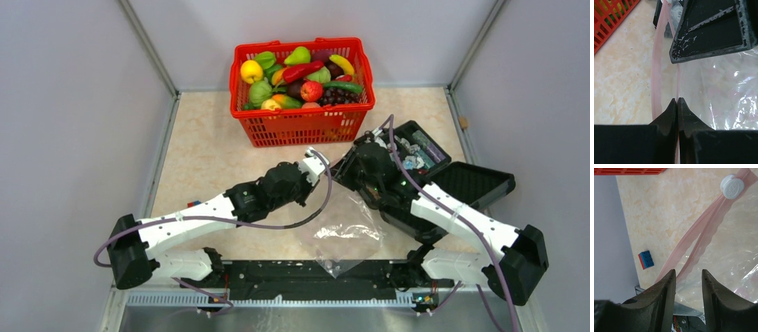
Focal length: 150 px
Operator: what's the side-to-side gap from the fingers to the zipper seen at 705,226
Give it in cm.
Robot: It's 3.5 cm to the right.
Operator: gripper pushed 30 cm where it points... still short of the zipper seen at 705,226?
Robot: no
